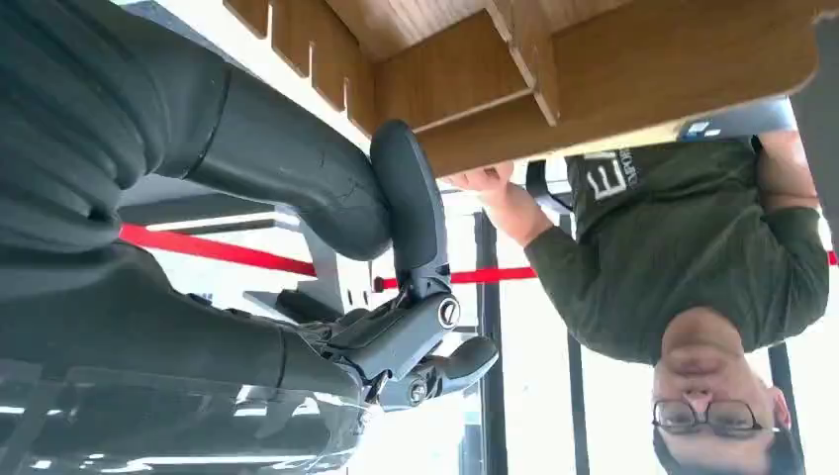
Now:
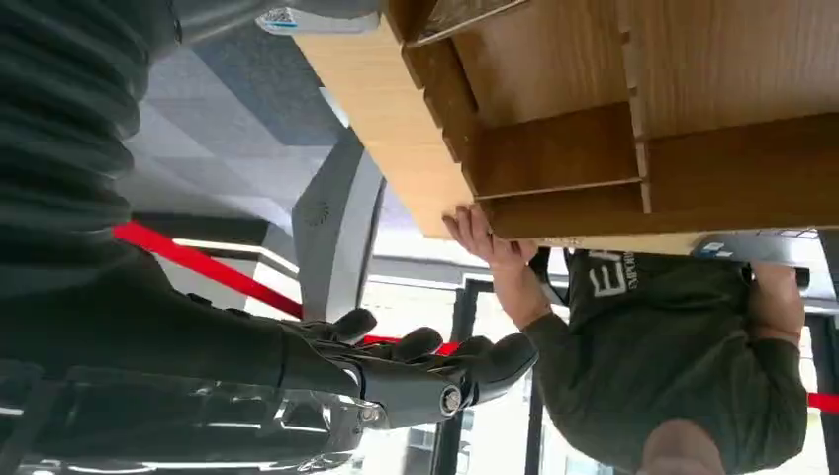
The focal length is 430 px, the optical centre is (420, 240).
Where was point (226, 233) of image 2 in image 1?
[236, 207]
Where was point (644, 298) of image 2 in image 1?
[645, 192]
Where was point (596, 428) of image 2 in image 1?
[612, 332]
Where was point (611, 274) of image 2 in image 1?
[609, 174]
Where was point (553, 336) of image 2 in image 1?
[556, 252]
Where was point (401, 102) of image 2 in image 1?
hidden
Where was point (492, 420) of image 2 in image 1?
[530, 332]
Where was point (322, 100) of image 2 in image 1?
hidden
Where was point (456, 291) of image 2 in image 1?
[473, 216]
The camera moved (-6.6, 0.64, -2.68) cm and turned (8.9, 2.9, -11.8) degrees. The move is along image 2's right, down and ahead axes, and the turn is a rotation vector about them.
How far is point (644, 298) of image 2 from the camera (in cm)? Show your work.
In image 1: (645, 192)
Lens distortion: small
With the camera's turn undone = (645, 192) rotated by (-8.9, -2.9, 11.8) degrees = (617, 303)
Disparity in x = 617 - 644 = -27 px
Pixels from centre = 617 - 420 = 197 px
Depth = (focal length * move right - pixels from centre * move ahead) / disparity = (430 * (-6.6) - 197 * (-2.68)) / (-27) = (-2838 - (-527.96)) / (-27) = -2310.04 / (-27) = 85.6 cm
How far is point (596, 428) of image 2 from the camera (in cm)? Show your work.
In image 1: (612, 332)
Lens distortion: small
With the camera's turn undone = (612, 332) rotated by (-8.9, -2.9, 11.8) degrees = (566, 439)
Disparity in x = 566 - 596 = -30 px
Pixels from centre = 566 - 420 = 146 px
Depth = (focal length * move right - pixels from centre * move ahead) / disparity = (430 * (-6.6) - 146 * (-2.68)) / (-30) = (-2838 - (-391.28)) / (-30) = -2446.72 / (-30) = 81.6 cm
